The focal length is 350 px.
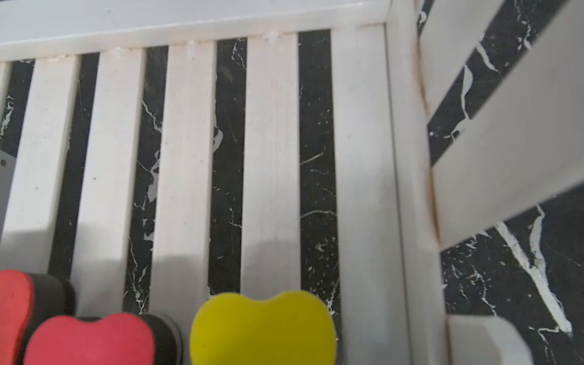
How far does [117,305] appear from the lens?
116mm

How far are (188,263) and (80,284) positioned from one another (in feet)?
0.132

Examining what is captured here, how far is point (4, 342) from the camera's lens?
9.5cm

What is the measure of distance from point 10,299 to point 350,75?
131 mm

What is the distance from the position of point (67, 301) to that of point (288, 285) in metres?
0.077

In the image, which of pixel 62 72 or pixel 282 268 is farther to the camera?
pixel 62 72

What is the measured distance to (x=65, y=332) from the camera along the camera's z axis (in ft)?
0.312

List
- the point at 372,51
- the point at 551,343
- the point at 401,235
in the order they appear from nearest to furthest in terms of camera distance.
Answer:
the point at 401,235 < the point at 372,51 < the point at 551,343

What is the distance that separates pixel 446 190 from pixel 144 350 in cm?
9.0

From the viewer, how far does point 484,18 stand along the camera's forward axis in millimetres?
84

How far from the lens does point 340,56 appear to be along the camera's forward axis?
137 mm

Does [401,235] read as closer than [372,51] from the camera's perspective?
Yes

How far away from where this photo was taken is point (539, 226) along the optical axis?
241 mm

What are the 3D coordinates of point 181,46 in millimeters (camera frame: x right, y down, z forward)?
(-46, -51, 148)

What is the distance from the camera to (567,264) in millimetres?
232

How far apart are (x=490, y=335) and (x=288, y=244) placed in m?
0.062

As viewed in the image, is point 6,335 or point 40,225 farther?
point 40,225

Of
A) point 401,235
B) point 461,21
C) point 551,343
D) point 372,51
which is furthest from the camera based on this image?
point 551,343

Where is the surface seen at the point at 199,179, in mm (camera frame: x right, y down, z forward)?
(-34, -1, 128)

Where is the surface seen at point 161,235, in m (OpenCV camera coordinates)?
(-0.047, 0.018, 0.122)

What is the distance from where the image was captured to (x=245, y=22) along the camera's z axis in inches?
5.61

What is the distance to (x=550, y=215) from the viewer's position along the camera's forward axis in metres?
0.242

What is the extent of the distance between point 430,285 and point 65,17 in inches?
6.66
